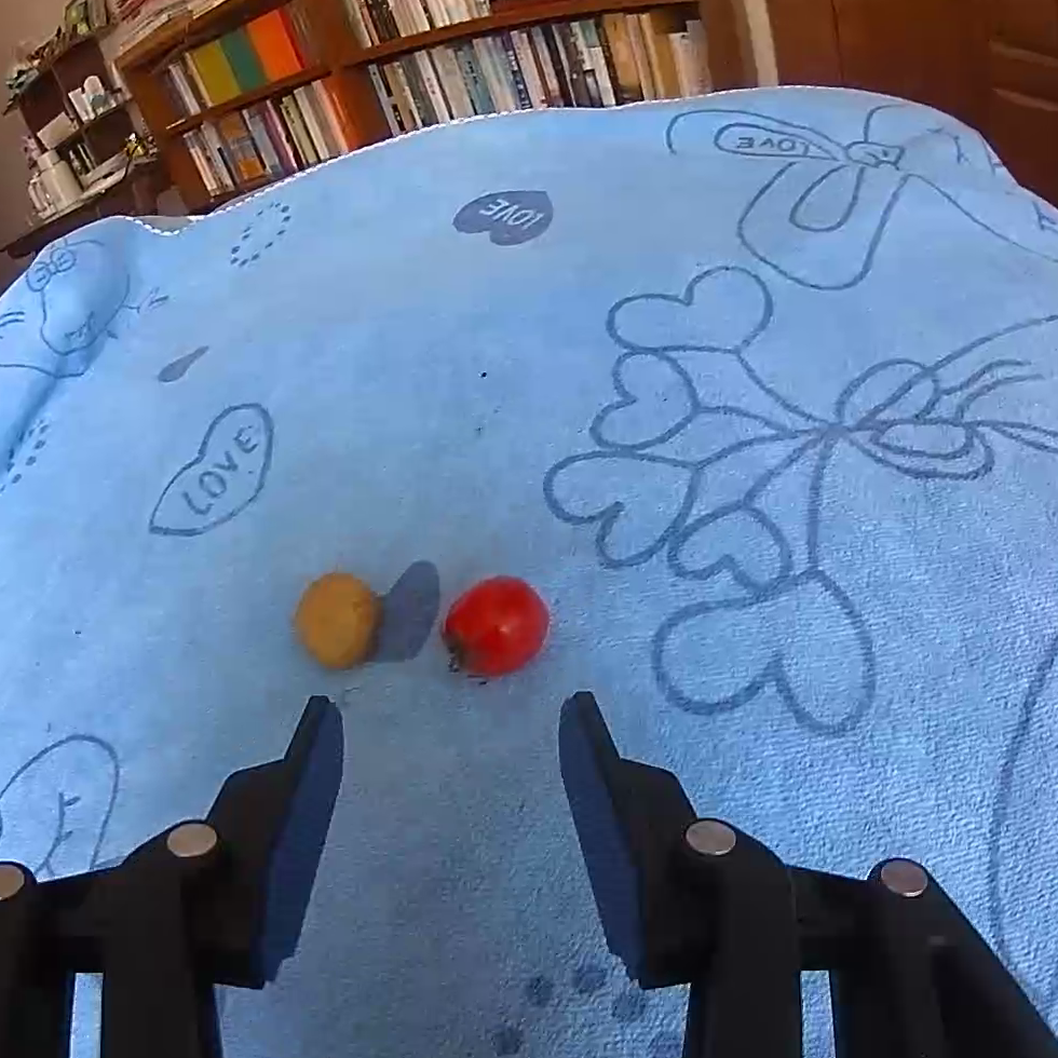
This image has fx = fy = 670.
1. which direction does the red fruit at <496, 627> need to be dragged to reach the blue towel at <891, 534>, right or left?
right
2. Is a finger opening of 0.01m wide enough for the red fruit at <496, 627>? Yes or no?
No
